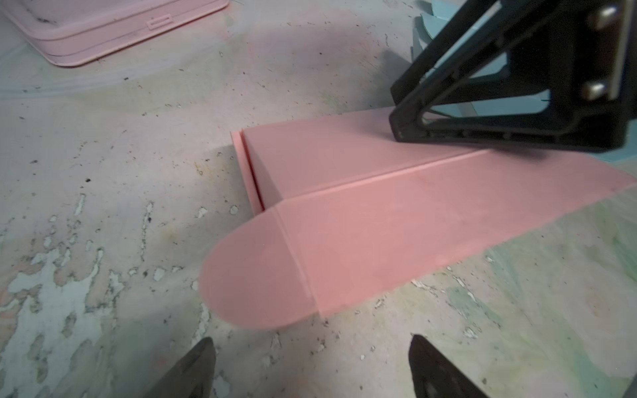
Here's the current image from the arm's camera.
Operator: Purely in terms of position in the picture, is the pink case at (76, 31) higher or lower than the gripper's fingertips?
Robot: higher
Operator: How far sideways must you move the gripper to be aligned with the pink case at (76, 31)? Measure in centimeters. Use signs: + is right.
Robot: -19.8
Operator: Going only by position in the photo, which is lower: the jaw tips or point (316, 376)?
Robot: point (316, 376)
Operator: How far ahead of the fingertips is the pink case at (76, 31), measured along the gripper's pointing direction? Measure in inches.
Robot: 7.2
